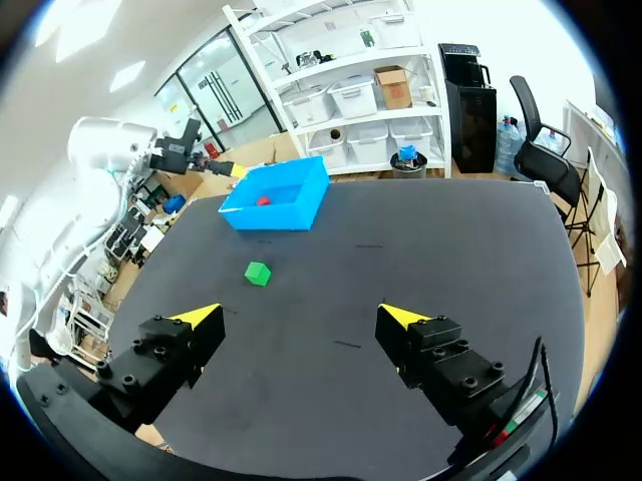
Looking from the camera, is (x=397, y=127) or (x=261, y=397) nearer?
(x=261, y=397)

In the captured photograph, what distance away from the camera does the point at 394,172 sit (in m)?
1.289

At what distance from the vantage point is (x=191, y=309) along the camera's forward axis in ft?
1.278

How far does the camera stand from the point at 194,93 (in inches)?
123.39

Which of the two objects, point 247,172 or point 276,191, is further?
point 276,191

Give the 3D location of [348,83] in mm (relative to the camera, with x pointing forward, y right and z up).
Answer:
(1122, 261, 986)

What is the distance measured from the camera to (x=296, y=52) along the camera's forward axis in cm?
125.0

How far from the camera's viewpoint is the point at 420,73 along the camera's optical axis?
1.129m

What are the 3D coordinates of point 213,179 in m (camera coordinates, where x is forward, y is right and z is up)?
(3.143, -1.558, 0.878)

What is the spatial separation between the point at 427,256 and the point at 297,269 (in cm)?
21.6

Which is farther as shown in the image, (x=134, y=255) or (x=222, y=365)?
(x=134, y=255)

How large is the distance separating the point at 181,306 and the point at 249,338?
22.6 centimetres

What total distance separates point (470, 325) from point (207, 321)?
28.0 cm

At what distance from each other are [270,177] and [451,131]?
157.0 centimetres

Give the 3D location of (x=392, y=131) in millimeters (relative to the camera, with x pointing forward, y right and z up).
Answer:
(1319, 604, 735)

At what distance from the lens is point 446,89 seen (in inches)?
40.83

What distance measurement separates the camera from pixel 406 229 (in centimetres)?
32.9

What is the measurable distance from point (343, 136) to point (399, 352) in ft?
5.133

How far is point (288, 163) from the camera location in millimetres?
499

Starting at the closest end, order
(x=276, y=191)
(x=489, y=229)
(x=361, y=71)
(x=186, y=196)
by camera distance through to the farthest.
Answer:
1. (x=489, y=229)
2. (x=276, y=191)
3. (x=361, y=71)
4. (x=186, y=196)

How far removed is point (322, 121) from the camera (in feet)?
4.393

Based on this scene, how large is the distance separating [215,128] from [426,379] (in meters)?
4.811

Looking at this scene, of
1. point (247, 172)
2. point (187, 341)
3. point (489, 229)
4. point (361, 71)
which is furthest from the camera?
point (361, 71)
